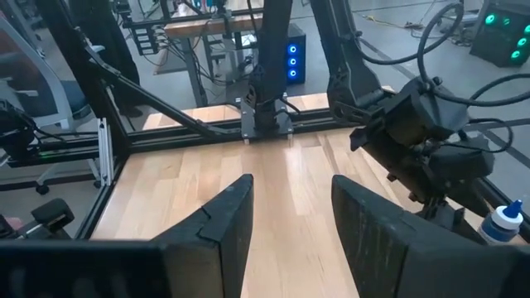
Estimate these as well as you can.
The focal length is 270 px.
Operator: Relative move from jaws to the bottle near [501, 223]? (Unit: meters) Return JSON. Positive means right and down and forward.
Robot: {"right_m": 0.295, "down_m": 0.156, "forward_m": 0.192}
